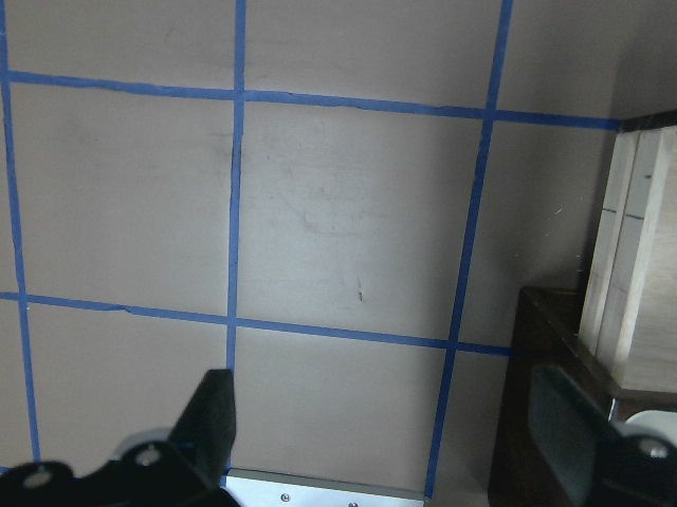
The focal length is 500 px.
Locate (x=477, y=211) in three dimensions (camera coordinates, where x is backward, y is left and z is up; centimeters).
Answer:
(-48.6, -12.8, 4.0)

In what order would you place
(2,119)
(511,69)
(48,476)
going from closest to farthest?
(48,476) < (511,69) < (2,119)

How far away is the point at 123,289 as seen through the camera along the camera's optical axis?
538 mm

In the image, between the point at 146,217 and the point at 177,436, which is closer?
the point at 177,436

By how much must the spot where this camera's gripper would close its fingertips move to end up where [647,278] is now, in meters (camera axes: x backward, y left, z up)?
(-0.208, -0.213, 0.019)

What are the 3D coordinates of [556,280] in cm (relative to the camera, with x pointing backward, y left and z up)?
(-49.7, -21.1, -2.8)

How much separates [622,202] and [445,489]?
391 mm

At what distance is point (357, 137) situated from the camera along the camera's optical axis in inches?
18.79

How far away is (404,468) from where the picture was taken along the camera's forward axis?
1.858 ft

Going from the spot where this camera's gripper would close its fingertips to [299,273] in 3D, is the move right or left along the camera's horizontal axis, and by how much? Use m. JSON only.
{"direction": "left", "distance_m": 0.060}

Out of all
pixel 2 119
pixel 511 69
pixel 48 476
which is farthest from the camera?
pixel 2 119

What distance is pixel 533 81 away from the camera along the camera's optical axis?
452 millimetres

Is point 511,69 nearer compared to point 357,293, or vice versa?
point 511,69

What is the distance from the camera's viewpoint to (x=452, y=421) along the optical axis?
1.793 ft

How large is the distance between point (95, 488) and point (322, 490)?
529mm

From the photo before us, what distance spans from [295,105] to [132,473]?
0.423 m

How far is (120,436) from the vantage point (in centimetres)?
58.7

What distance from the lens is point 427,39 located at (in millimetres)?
450

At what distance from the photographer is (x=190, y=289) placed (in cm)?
53.1

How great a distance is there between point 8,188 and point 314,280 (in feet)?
1.103

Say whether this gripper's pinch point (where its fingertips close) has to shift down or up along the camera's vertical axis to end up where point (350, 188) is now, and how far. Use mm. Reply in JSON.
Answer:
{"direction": "up", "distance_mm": 102}

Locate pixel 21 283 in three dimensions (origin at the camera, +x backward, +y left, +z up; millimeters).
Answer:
(-545, 360, -35)

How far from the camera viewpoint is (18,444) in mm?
601

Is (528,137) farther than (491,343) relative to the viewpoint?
No

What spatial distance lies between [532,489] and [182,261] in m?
0.399

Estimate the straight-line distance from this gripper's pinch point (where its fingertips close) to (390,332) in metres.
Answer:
0.371

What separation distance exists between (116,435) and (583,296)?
54.4cm
